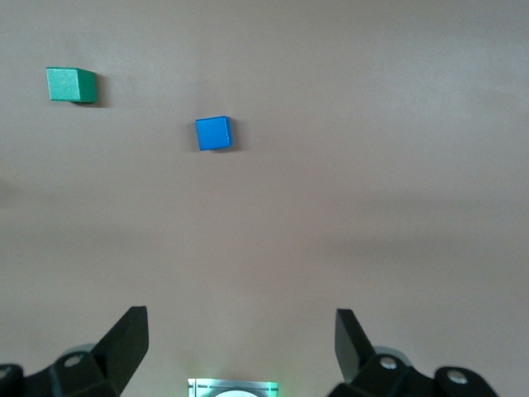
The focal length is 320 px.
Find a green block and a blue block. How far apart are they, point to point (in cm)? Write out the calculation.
Green block: pixel (70, 84), depth ≈ 48.9 cm
Blue block: pixel (213, 131), depth ≈ 51.1 cm
Difference in the image plane ≈ 22.8 cm
Depth difference = 51.1 - 48.9 = 2.2 cm
Total distance = sqrt(difference in the image plane^2 + depth difference^2) = sqrt(22.8^2 + 2.2^2) = 22.9 cm
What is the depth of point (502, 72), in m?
0.53
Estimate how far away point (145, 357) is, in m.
0.67
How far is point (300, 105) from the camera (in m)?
0.55
